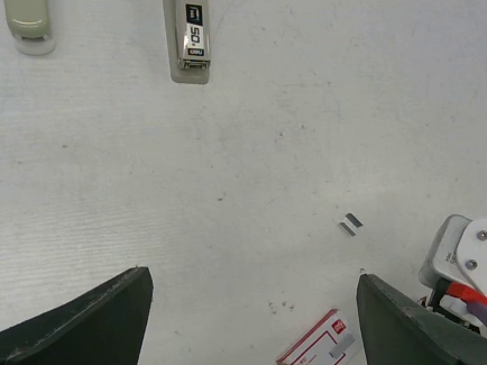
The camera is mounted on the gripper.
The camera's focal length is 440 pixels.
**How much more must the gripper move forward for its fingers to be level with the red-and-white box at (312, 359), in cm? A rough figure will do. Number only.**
6

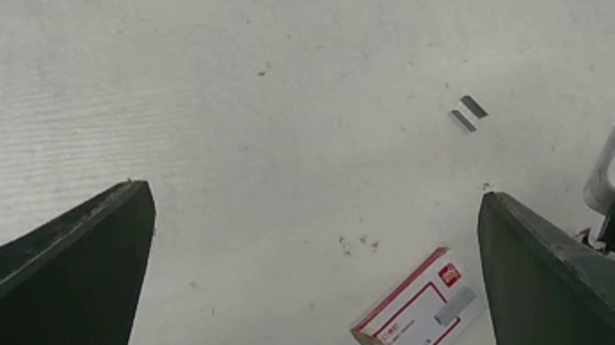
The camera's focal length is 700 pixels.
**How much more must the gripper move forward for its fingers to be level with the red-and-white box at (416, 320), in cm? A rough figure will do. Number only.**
7

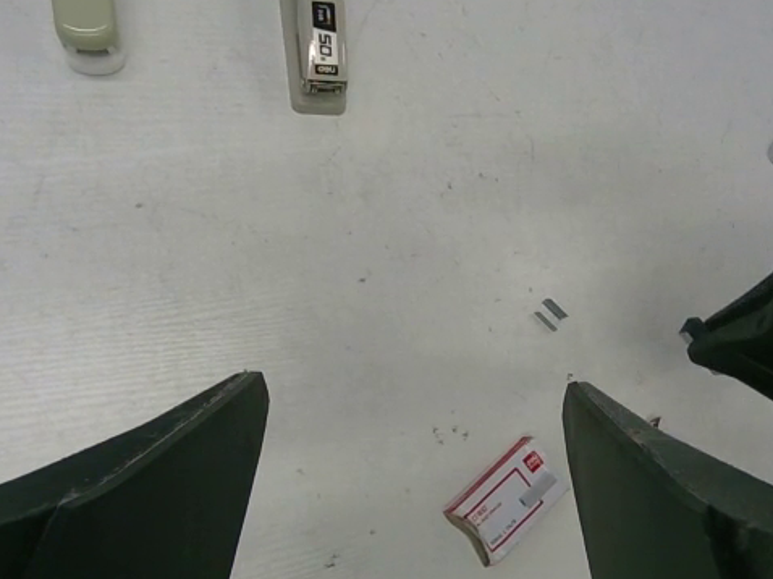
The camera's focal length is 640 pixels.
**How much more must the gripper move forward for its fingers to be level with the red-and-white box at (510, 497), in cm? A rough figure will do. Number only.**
7

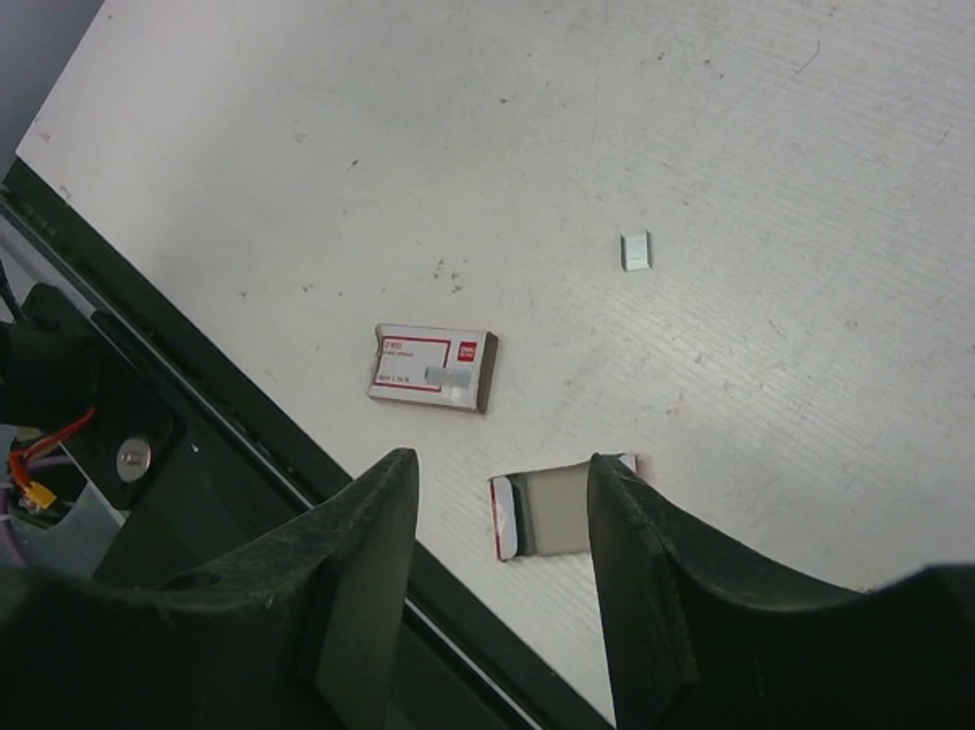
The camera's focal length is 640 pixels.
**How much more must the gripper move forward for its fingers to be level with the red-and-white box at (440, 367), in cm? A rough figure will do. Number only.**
13

